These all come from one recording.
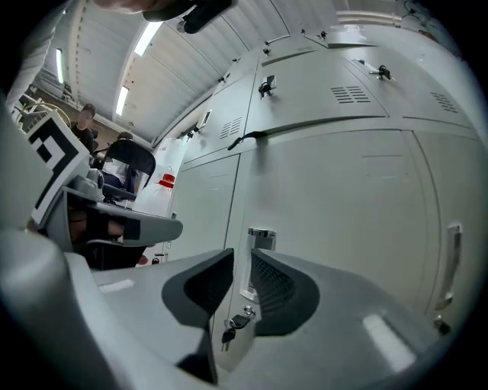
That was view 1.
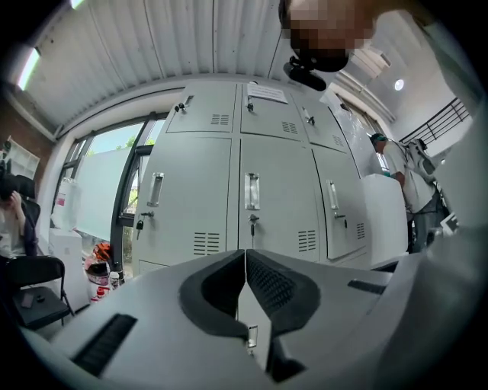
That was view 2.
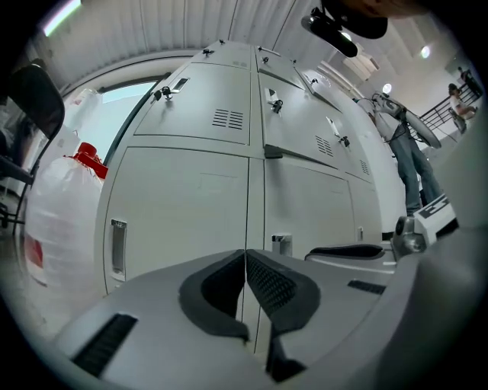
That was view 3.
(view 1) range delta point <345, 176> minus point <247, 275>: -0.03 m
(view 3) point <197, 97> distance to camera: 0.24 m
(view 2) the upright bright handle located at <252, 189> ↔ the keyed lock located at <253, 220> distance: 0.09 m
